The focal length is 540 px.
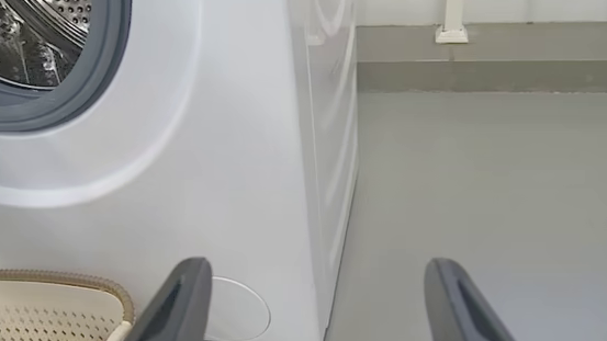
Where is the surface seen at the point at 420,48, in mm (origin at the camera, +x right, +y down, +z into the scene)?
(248, -258, 1175)

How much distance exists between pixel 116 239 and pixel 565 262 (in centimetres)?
54.8

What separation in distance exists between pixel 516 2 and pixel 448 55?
9.99 inches

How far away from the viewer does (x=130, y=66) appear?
454 millimetres

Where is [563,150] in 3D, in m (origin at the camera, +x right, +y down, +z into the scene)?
(0.439, -0.033, 0.930)

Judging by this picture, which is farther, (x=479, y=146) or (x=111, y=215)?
(x=479, y=146)

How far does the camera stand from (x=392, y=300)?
0.672 meters

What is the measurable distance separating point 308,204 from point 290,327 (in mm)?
162

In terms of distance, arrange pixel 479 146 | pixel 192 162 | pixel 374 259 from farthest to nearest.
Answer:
pixel 479 146 → pixel 374 259 → pixel 192 162

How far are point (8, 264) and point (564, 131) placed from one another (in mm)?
899

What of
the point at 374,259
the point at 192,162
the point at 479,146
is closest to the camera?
the point at 192,162

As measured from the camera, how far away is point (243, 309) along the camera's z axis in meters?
0.573

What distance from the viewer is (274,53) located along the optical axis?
0.406m

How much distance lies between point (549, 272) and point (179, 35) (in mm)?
537

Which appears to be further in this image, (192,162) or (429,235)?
(429,235)

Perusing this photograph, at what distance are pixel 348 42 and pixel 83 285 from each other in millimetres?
427

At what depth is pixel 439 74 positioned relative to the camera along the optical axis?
1132mm

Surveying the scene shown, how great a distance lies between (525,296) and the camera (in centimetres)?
66.0

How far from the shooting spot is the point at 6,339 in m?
0.610

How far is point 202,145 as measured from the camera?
465 millimetres

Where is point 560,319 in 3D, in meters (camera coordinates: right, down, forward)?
(0.294, 0.172, 0.625)

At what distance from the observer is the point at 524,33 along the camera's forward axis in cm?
122.0
